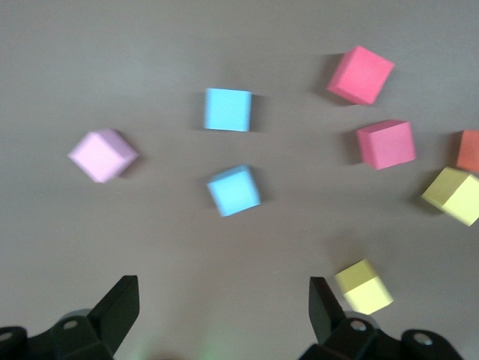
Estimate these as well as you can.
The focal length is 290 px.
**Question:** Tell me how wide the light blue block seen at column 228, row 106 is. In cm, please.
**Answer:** about 6.8 cm

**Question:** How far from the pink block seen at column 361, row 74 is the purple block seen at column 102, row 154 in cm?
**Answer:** about 41.6 cm

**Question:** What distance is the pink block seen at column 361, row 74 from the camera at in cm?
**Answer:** about 41.8 cm

